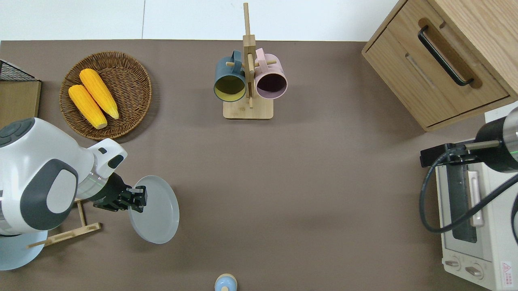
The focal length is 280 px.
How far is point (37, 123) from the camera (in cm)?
44.5
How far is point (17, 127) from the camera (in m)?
0.431
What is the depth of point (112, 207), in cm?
67.4
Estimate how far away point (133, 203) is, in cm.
67.3
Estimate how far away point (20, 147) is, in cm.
41.7
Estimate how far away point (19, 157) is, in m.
0.416
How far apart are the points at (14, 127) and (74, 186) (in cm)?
12.5
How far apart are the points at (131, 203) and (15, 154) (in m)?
0.285
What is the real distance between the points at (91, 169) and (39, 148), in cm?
10.3
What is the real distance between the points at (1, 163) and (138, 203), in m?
0.296
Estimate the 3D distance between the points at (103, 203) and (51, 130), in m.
0.200
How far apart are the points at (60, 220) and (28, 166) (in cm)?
9.7
